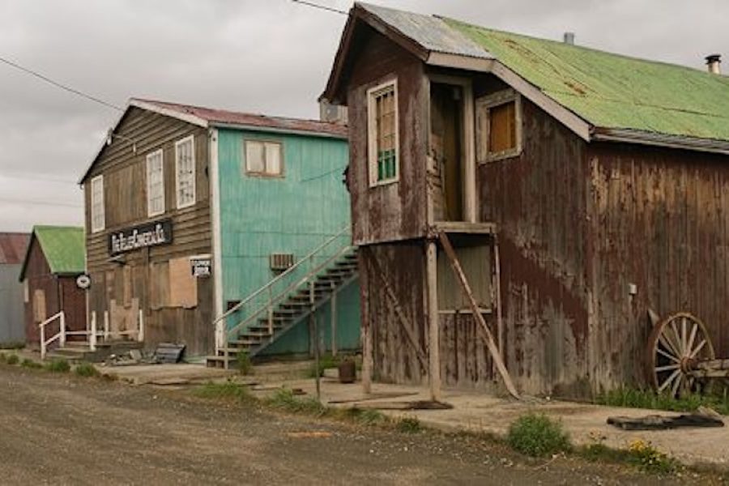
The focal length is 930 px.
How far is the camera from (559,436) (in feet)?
32.3

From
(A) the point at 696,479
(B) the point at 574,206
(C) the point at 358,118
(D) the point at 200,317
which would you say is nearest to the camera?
(A) the point at 696,479

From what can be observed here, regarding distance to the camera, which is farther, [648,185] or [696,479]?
[648,185]

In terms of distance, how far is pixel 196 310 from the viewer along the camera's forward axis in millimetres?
23750

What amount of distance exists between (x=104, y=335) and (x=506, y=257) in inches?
644

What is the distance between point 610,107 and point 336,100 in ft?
17.5

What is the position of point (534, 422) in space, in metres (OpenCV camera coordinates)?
(1.84, 1.95, 10.12)

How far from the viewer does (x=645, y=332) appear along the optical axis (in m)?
13.8

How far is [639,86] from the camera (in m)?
16.3

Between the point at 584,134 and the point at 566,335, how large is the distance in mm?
2956

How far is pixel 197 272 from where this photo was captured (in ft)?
74.9

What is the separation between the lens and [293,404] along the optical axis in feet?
47.2

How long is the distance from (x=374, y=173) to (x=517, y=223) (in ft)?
8.67

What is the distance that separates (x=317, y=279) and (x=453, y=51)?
9.95 metres

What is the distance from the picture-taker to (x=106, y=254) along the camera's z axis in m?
29.3

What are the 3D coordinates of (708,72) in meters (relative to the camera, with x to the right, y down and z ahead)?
(7.50, -3.72, 20.34)

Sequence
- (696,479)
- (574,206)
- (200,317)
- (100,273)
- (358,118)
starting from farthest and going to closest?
(100,273), (200,317), (358,118), (574,206), (696,479)

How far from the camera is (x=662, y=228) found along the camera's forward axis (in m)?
14.1

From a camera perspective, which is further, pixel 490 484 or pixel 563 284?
pixel 563 284

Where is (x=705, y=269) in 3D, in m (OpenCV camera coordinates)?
(5.36, 0.41, 14.64)

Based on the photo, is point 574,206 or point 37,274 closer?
point 574,206

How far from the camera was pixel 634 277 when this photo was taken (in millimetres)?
13758

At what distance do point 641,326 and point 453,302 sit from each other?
3.39 metres
